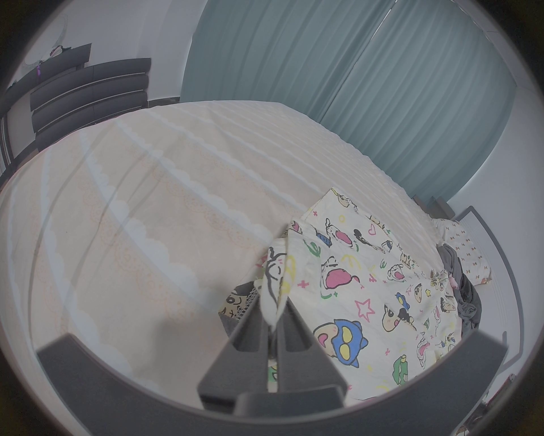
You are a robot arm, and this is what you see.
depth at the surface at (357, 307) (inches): 4.3
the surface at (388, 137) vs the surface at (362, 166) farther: surface at (388, 137)
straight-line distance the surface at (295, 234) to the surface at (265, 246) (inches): 1.4
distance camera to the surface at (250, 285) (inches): 4.1
